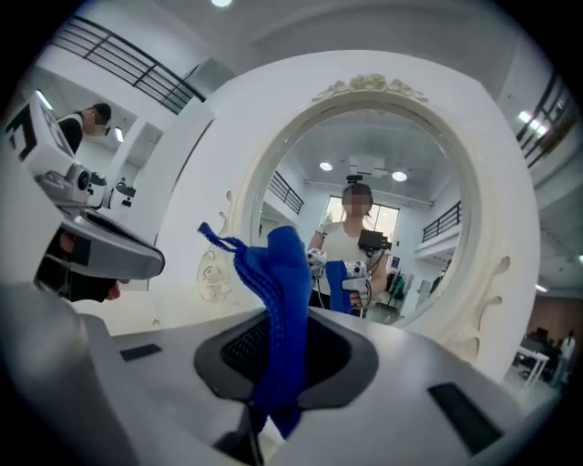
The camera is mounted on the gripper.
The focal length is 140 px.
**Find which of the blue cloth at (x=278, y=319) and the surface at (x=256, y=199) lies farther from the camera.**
the surface at (x=256, y=199)

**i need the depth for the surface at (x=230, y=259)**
29.9 centimetres

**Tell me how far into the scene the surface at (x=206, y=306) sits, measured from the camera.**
31.2 centimetres

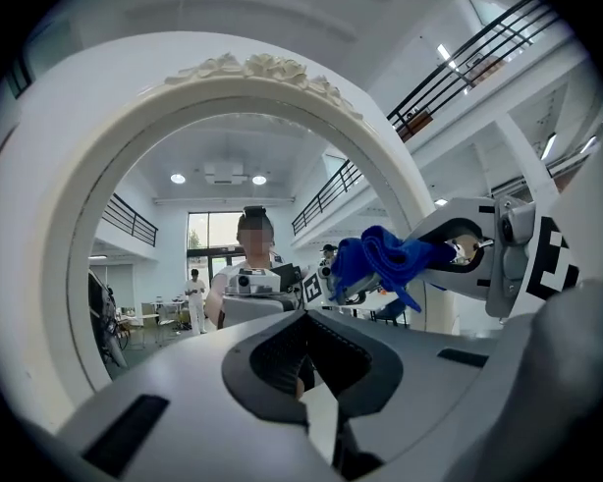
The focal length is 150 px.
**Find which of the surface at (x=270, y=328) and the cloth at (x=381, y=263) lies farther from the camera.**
the cloth at (x=381, y=263)

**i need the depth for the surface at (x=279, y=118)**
21.1 centimetres

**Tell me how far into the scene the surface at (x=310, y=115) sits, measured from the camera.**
20.6 centimetres

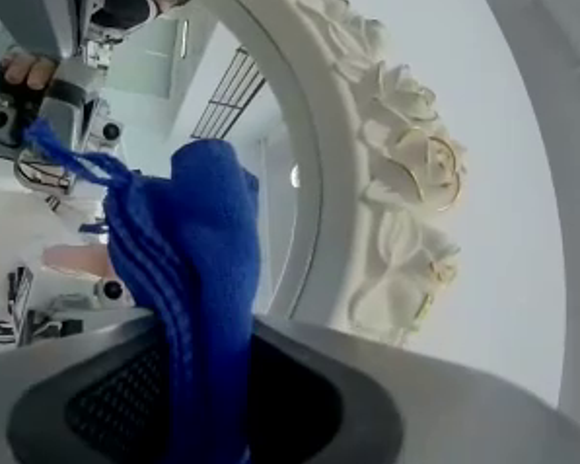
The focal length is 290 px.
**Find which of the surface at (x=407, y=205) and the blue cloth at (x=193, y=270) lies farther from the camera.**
the surface at (x=407, y=205)

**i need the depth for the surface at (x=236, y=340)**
9.0 centimetres

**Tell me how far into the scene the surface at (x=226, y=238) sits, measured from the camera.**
9.5 centimetres

